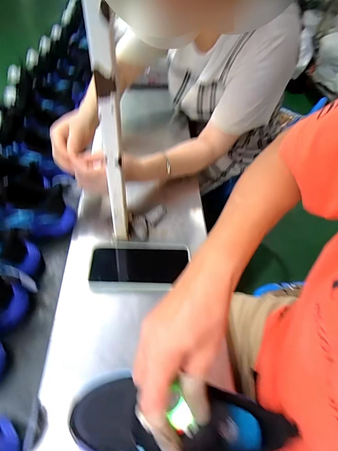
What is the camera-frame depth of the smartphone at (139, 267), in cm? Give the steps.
Edge pixels: (89, 268), (186, 266)
Real size across the view ~ 15.6 cm
Apparent size = sqrt((186 - 89)**2 + (268 - 266)**2) = 97 px
Focal length ~ 270 px
Depth = focal length * real size / apparent size = 270 * 15.6 / 97 = 43.4 cm
